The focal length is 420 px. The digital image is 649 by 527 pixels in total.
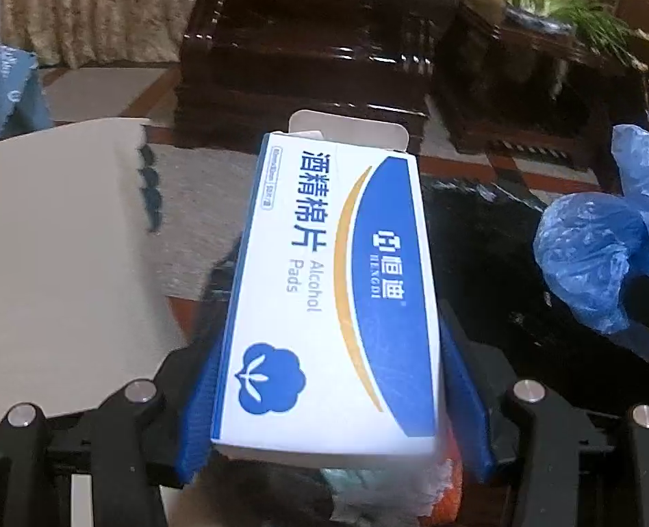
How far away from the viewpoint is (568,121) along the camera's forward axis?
1.55 metres

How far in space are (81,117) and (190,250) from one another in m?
0.96

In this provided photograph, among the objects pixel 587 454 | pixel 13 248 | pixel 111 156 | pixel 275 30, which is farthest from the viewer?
pixel 275 30

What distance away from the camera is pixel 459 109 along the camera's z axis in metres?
1.43

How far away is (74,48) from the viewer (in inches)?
69.76

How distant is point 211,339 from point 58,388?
0.19m

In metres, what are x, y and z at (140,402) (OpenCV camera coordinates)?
(-0.036, 0.029, 0.075)

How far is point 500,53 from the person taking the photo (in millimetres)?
1204

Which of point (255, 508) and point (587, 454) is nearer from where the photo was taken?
point (587, 454)

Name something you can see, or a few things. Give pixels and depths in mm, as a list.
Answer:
- pale worktop (11, 254): 279 mm

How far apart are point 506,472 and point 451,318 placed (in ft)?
0.16

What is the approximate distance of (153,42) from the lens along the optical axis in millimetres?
1817

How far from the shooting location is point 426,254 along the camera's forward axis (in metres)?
0.12

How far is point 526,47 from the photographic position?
1166 millimetres

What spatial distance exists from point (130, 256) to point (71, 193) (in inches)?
4.45

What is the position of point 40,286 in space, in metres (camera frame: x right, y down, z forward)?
(-0.213, 0.024, 0.264)

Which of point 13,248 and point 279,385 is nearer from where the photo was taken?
point 279,385

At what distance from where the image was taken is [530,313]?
13.80 inches
